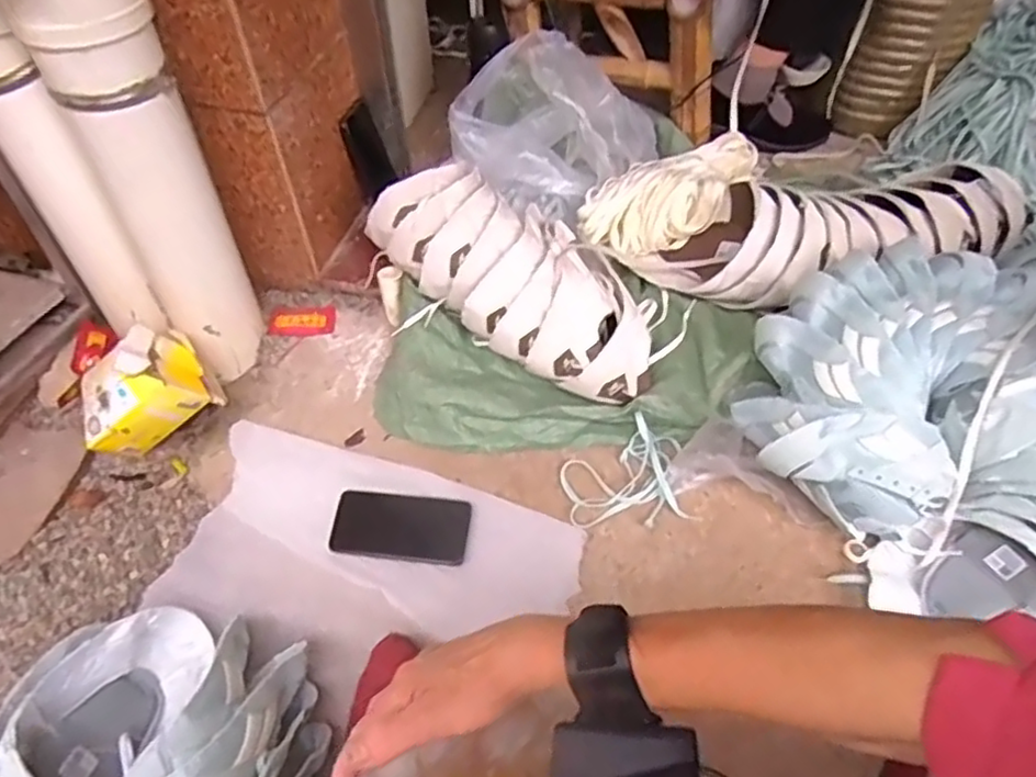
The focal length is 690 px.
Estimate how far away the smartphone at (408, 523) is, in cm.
80.5
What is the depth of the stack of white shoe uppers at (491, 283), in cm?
85.4
